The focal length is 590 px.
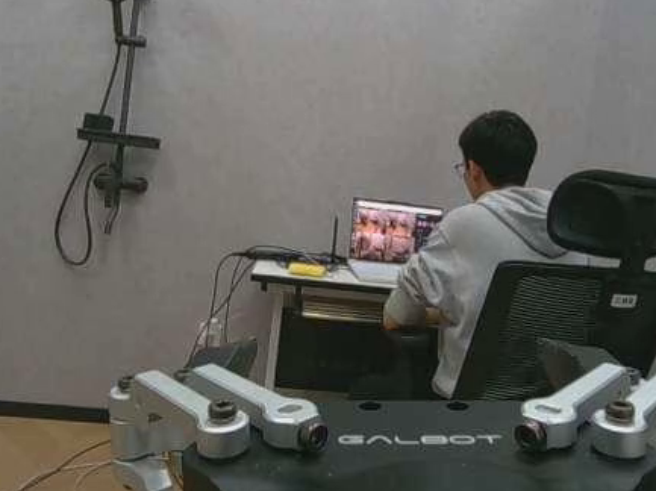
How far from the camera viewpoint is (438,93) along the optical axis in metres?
2.30

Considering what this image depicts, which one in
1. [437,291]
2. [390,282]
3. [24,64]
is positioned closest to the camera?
[437,291]

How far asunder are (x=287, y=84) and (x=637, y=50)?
128.9cm

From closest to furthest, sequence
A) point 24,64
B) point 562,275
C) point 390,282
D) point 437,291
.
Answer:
point 562,275 < point 437,291 < point 390,282 < point 24,64

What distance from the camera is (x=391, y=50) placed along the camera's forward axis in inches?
89.62

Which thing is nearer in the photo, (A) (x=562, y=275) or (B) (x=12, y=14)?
(A) (x=562, y=275)

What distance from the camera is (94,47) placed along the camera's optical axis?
7.342 feet

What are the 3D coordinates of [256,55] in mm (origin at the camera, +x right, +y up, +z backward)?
(-269, 727, -2261)

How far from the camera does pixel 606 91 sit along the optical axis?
7.217 ft

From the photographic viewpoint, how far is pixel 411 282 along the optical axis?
1.38 meters

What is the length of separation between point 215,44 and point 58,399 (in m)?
1.49

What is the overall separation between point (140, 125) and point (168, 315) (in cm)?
73.9

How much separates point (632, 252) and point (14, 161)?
2.14 m

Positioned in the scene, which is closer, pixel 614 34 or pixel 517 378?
pixel 517 378

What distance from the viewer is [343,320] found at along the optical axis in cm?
188.8

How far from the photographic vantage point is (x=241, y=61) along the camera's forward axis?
2.26 m

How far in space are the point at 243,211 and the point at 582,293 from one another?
4.867 feet

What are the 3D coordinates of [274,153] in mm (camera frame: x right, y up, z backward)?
(-201, 356, -2308)

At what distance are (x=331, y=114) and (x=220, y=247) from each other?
0.67m

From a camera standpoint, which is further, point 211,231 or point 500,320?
point 211,231

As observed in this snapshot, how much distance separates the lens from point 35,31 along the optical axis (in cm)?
222.4

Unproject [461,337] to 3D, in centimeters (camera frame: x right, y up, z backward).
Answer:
(30.4, -20.8, -134.4)

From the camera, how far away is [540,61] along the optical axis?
2300 millimetres
